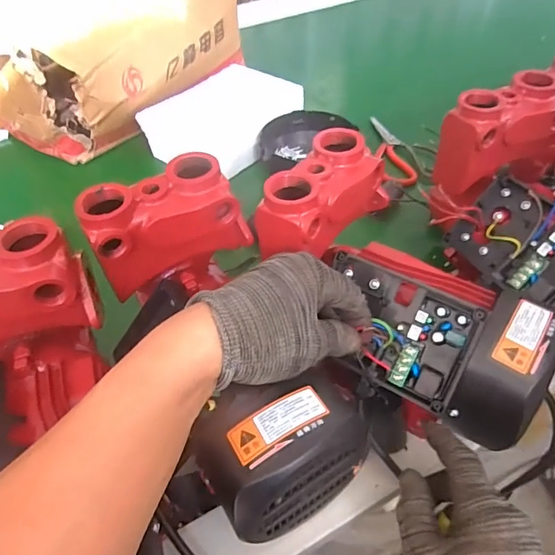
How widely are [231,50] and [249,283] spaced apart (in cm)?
69.6

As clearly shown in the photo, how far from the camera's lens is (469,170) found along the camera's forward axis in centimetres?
43.8

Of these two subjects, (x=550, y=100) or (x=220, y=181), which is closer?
(x=220, y=181)

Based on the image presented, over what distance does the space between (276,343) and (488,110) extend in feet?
0.99

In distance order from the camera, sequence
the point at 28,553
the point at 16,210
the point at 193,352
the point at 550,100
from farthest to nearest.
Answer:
the point at 16,210
the point at 550,100
the point at 193,352
the point at 28,553

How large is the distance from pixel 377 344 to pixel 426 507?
0.12 m

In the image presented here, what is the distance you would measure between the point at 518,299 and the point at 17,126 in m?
0.73

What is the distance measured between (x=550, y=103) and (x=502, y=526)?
0.38m

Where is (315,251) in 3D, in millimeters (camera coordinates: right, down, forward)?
(31, -21, 370)

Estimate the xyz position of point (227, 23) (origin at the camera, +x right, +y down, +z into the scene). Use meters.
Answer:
(-0.088, -0.444, 0.790)

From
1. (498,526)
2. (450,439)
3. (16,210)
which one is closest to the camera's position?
(498,526)

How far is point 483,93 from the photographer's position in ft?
1.35

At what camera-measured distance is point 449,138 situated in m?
0.43

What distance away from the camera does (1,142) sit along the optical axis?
771 millimetres

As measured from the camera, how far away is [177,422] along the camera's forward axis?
0.826 ft

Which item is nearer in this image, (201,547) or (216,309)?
(216,309)

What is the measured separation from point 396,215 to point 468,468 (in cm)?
38.9

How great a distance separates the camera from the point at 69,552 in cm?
20.4

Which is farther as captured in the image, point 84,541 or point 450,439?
point 450,439

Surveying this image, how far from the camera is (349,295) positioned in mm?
327

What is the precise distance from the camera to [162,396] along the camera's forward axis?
0.24 metres

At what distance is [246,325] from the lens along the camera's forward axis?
265 mm

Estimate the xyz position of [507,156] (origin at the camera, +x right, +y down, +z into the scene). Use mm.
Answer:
(231, -122, 455)
